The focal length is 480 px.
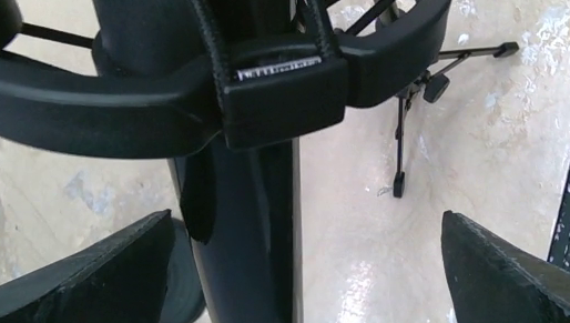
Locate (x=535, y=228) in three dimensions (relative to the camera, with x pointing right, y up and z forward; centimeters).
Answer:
(20.3, -5.4, 37.0)

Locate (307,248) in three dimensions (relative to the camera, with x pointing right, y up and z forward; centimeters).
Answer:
(2.2, -7.8, 43.3)

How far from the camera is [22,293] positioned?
9.0 centimetres

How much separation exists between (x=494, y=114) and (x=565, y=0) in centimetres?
11.5

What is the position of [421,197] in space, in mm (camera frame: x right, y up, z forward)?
(119, -31, 403)

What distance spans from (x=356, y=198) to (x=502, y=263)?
0.327 meters

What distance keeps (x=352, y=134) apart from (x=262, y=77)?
0.373 meters

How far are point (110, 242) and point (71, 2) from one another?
511mm

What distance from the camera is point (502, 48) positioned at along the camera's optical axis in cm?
37.6

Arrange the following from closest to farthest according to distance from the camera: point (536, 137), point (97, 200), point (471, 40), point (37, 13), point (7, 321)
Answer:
point (7, 321)
point (536, 137)
point (471, 40)
point (97, 200)
point (37, 13)

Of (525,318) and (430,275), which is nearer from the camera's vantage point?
(525,318)

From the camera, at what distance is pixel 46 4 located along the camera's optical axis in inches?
22.04

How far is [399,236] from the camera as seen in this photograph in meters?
0.406

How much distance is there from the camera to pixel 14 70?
2.42 inches

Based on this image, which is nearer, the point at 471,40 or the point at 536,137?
the point at 536,137

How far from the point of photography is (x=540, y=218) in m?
0.369

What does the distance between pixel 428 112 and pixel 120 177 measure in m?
0.314

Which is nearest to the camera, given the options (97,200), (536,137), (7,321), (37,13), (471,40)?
(7,321)

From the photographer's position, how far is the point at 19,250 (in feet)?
1.763

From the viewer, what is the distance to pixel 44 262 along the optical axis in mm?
525

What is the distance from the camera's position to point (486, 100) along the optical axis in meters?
0.392

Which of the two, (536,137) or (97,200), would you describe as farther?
(97,200)

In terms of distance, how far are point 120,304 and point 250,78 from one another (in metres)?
0.075
